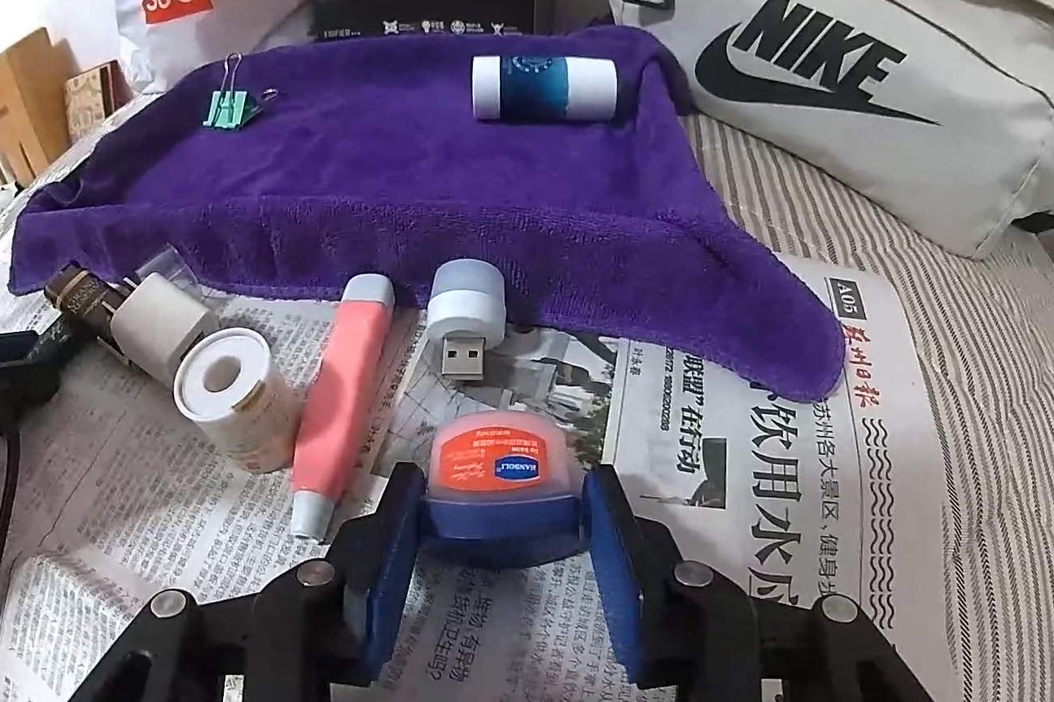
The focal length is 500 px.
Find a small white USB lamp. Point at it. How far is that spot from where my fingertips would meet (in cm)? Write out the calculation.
Where the fingertips would meet: pixel (508, 490), depth: about 12.9 cm
Small white USB lamp: pixel (465, 311), depth: about 13.9 cm
Forward = object depth - fingertip depth = 13.9 - 12.9 = 1.0 cm
Right of the fingertips: about -1.2 cm
Down from the fingertips: about -4.8 cm
Straight-line distance = sqrt(forward^2 + right^2 + down^2) = sqrt(1.0^2 + (-1.2)^2 + (-4.8)^2) = 5.0 cm
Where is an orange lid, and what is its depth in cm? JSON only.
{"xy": [499, 489], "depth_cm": 10.6}
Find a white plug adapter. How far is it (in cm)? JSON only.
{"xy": [156, 320], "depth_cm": 13.1}
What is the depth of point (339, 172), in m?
0.22
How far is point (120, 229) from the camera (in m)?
0.16
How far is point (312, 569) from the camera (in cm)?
7.4
